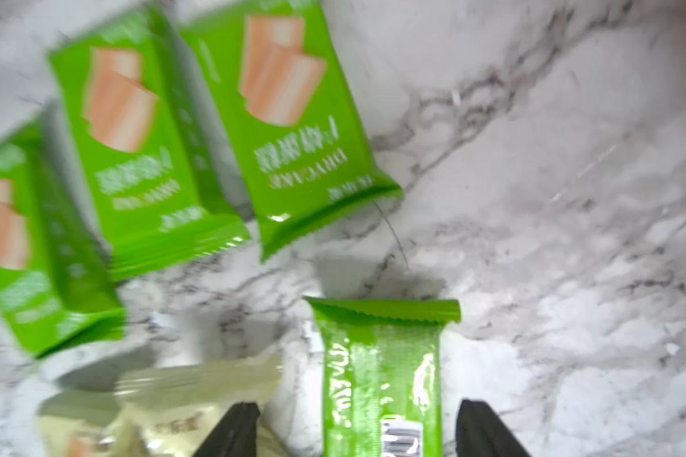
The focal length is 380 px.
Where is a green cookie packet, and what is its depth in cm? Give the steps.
Position in the image: (167, 218)
Edge pixels: (81, 166), (196, 123)
Size in pixels = sqrt((196 - 81)^2 + (166 - 123)^2) = 123 px
Actual size ≈ 4.3 cm
Distance from the camera = focal length * actual size / size in pixels = 380 * 4.3 / 123 = 13.3 cm
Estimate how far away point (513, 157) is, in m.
0.134
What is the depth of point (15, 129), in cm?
15.0
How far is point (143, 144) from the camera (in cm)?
13.1
